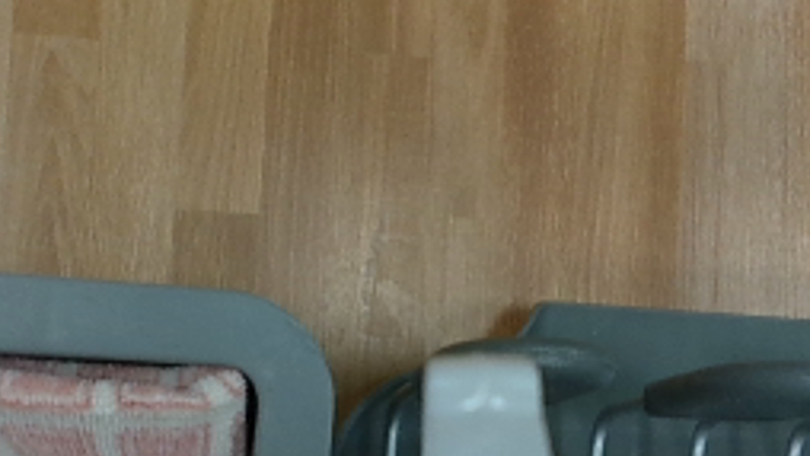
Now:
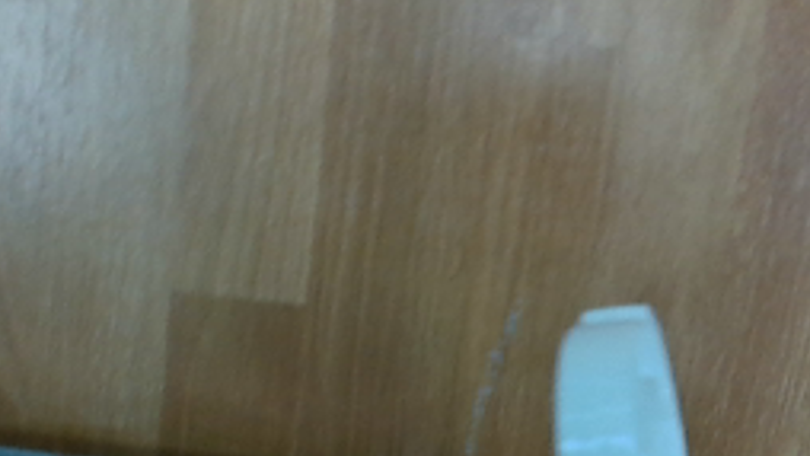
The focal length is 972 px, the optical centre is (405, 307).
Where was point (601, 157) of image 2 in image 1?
[426, 118]
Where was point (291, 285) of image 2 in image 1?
[250, 202]
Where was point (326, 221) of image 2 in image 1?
[269, 161]
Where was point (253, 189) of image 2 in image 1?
[224, 144]
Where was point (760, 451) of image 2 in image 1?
[537, 287]
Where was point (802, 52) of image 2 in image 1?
[526, 58]
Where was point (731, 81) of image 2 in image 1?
[491, 74]
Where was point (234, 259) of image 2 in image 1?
[214, 187]
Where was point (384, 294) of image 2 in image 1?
[307, 204]
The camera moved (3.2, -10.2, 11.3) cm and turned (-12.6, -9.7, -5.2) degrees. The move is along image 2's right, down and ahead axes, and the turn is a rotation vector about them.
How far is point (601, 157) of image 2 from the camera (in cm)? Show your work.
Match in image 1: (426, 118)
Lens distortion: small
With the camera's turn undone = (426, 118) rotated by (12.6, 9.7, 5.2) degrees = (630, -114)
Shift in y = -114 - 157 = -271 px
Pixels from centre = -114 - 307 = -421 px
Depth = (focal length * move down - pixels from centre * move ahead) / shift = (972 * (-10.2) - (-421) * 11.3) / (-271) = (-9914.4 - (-4757.3)) / (-271) = -5157.1 / (-271) = 19.0 cm
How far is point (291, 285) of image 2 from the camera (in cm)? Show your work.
Match in image 1: (250, 202)
Lens distortion: small
With the camera's turn undone = (250, 202) rotated by (12.6, 9.7, 5.2) degrees = (433, -28)
Shift in y = -28 - 285 = -313 px
Pixels from centre = -28 - 307 = -335 px
Depth = (focal length * move down - pixels from centre * move ahead) / shift = (972 * (-10.2) - (-335) * 11.3) / (-313) = (-9914.4 - (-3785.5)) / (-313) = -6128.9 / (-313) = 19.6 cm
